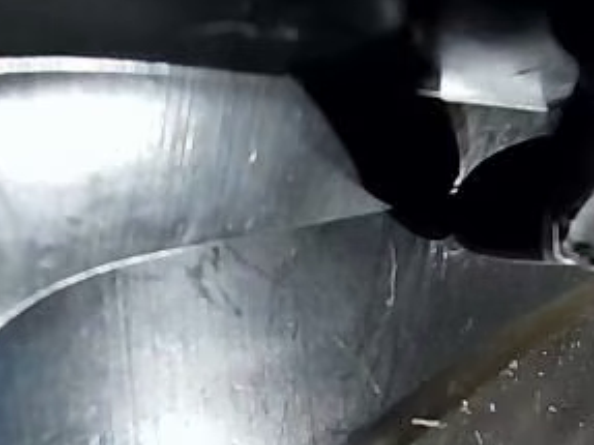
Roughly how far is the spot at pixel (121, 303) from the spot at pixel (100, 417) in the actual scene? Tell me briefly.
Close to 14 mm.
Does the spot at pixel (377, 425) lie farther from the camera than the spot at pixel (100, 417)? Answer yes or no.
yes
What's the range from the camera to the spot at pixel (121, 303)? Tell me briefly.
The depth is 73 mm.
